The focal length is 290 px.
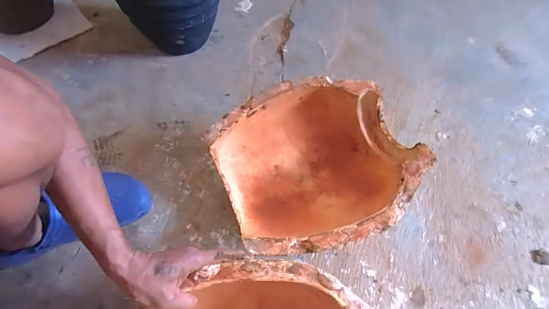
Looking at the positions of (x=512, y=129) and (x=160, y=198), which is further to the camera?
(x=512, y=129)

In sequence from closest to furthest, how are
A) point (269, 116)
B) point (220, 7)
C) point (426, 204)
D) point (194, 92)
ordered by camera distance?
point (269, 116) → point (426, 204) → point (194, 92) → point (220, 7)

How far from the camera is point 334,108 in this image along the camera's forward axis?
0.58 metres

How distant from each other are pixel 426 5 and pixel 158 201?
87.7cm

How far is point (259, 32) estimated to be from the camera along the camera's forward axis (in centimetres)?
82.6

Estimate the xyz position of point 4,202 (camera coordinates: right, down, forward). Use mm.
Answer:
(-206, 37, 224)

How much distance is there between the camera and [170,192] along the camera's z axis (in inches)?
23.65

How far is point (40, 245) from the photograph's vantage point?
0.47 meters

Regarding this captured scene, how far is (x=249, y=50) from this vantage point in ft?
2.58

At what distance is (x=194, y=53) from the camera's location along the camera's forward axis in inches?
29.60

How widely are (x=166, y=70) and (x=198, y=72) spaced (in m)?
0.08

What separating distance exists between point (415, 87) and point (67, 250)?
33.09 inches

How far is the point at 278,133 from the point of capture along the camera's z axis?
588 millimetres

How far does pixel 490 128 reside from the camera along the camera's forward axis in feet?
2.30

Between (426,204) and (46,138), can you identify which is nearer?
(46,138)

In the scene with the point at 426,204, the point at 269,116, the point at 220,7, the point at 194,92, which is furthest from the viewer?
the point at 220,7

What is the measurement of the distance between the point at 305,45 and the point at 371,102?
315mm

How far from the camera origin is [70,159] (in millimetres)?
355

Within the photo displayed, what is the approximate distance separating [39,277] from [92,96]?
1.249 feet

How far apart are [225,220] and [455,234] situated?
0.46 m

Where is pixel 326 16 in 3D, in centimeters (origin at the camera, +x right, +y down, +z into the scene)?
(15.0, -39.6, 84.2)

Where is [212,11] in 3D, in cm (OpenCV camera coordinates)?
(-13.4, -30.9, 63.4)
